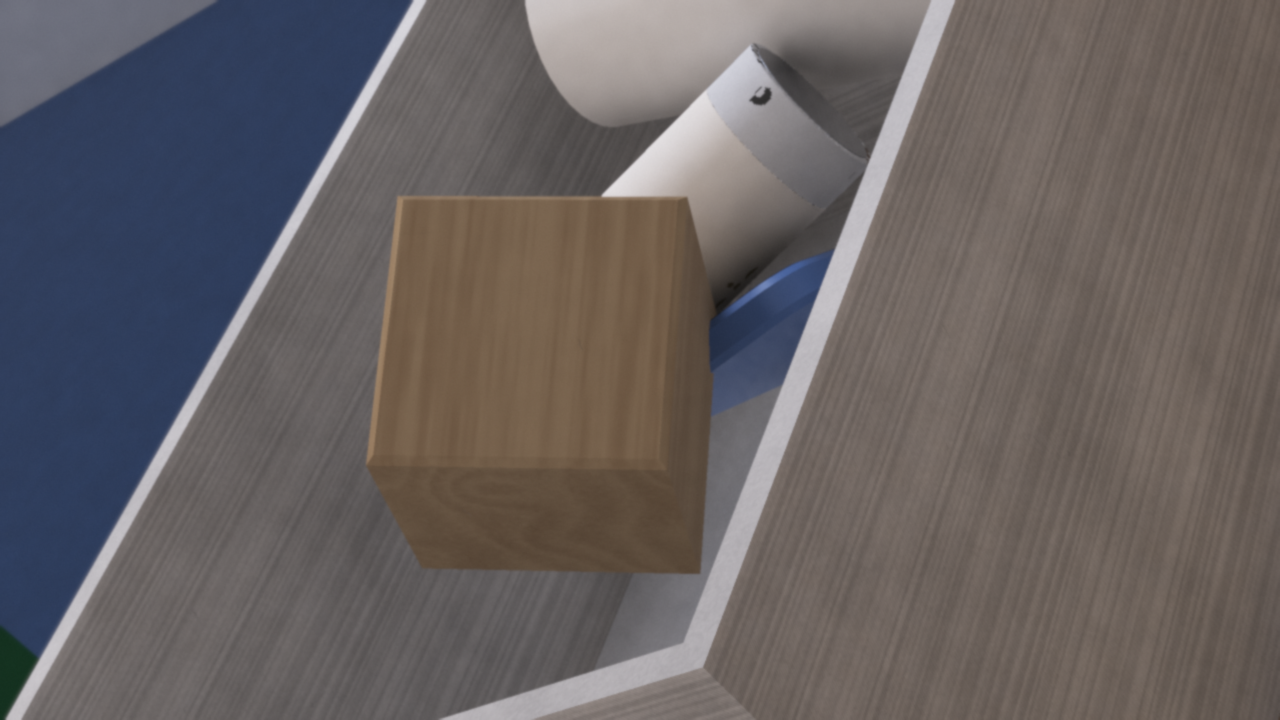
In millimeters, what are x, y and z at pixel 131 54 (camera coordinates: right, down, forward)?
(-837, -503, 4940)

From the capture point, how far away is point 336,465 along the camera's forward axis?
643 mm

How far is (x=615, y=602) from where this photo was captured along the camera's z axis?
694 mm

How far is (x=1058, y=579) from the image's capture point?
18.97 inches

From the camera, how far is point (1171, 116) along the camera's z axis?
552mm

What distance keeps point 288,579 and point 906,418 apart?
0.199 m

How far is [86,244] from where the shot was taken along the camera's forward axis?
4349 mm

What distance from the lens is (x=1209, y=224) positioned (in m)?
0.551

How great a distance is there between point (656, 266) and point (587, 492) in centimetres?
4.1

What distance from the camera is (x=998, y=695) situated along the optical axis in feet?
1.512

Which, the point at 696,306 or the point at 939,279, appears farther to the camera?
the point at 696,306

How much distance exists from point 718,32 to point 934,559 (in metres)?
0.170

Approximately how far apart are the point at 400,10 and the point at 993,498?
3.702 m

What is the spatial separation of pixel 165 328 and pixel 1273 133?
10.990ft

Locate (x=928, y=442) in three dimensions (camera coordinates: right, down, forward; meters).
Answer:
(0.045, 0.013, 0.467)

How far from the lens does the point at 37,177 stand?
4.795 m

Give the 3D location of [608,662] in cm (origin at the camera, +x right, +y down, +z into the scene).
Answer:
(-0.7, 6.9, 68.0)

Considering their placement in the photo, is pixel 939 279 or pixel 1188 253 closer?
pixel 939 279

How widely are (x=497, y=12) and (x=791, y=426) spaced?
0.302m

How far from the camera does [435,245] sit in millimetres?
534

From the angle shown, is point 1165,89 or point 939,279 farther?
point 1165,89
